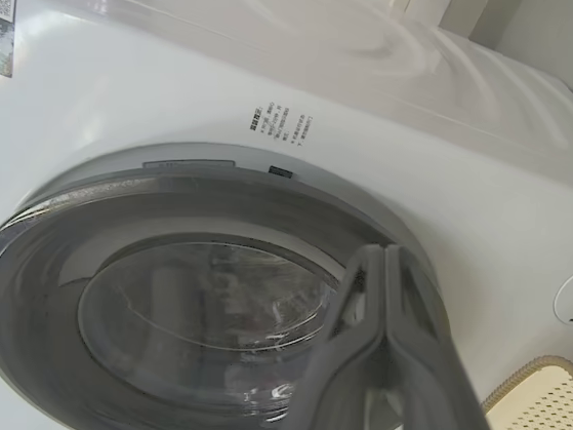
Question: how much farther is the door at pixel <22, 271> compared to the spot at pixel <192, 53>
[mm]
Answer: 90

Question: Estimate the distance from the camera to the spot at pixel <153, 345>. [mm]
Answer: 622

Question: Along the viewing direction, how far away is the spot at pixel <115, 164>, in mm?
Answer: 412

